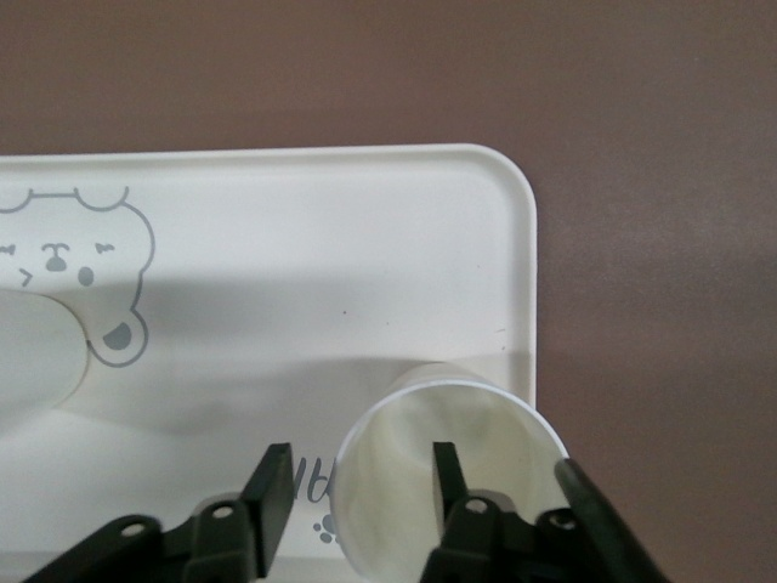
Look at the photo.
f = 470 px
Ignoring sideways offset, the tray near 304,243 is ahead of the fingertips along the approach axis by 73 millimetres.
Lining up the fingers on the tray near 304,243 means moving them 31 millimetres left and 76 millimetres up.
